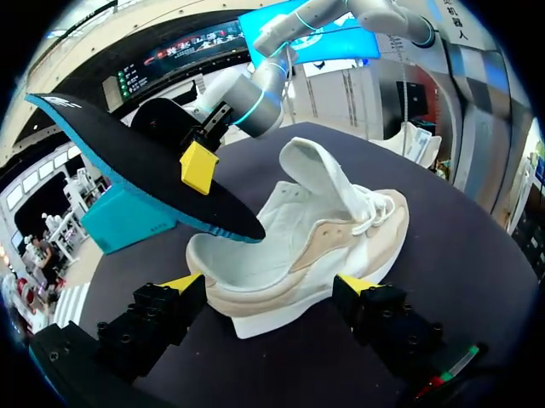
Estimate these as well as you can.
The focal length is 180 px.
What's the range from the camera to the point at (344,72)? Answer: About 2.673m.
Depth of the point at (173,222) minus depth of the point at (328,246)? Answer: About 0.251m.
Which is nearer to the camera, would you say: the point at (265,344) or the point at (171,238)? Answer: The point at (265,344).
